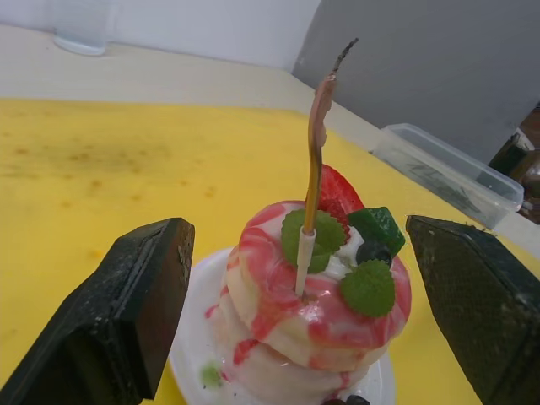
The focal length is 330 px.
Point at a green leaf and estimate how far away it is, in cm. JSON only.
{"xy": [368, 288], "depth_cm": 10.8}
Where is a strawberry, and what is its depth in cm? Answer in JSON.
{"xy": [336, 187], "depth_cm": 13.9}
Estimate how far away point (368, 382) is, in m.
0.158
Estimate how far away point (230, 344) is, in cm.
13.1
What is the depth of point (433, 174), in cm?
47.0
